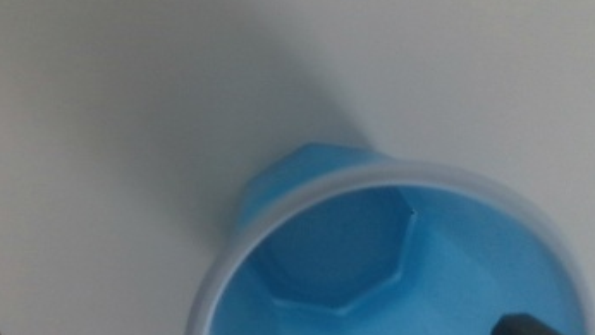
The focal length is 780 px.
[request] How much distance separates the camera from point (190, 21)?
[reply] approximately 19.9 cm
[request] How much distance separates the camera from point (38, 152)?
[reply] approximately 20.0 cm
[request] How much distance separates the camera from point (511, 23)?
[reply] approximately 20.9 cm
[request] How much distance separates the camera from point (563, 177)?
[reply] approximately 21.8 cm
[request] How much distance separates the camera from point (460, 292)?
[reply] approximately 21.6 cm
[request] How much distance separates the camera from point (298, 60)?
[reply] approximately 20.4 cm
